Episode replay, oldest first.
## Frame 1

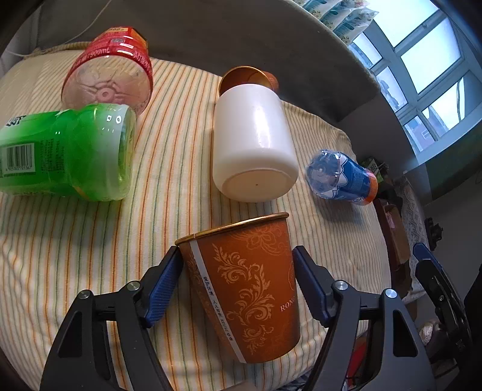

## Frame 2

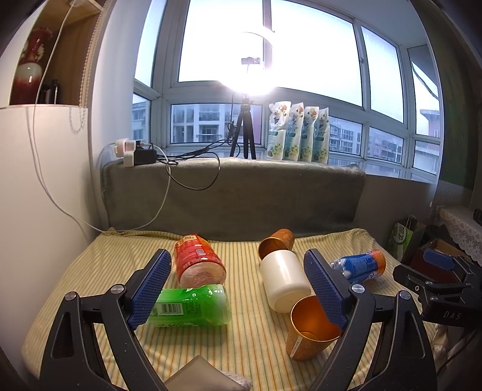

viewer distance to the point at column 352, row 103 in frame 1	37.8 cm
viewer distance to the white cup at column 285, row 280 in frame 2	25.3 cm
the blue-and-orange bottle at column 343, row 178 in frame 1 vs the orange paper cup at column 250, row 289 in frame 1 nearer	The orange paper cup
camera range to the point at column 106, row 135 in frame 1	7.3 cm
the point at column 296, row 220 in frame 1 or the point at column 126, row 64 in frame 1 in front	The point at column 126, row 64 in frame 1
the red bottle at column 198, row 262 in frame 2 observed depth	26.9 cm
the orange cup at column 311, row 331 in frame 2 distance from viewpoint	21.0 cm
